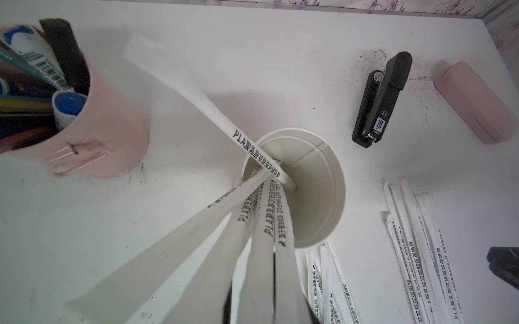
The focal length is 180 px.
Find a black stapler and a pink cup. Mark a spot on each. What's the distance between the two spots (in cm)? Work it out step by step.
Black stapler: at (386, 82), depth ≈ 28.9 cm
Pink cup: at (100, 147), depth ≈ 16.2 cm
Offset in the image plane ≈ 36.2 cm
Depth offset = 28.9 − 16.2 = 12.7 cm
Total distance = √(offset in the image plane² + depth offset²) = √(36.2² + 12.7²) = 38.4 cm
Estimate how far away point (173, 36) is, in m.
0.288
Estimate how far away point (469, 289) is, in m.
0.284
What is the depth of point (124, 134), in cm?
18.7
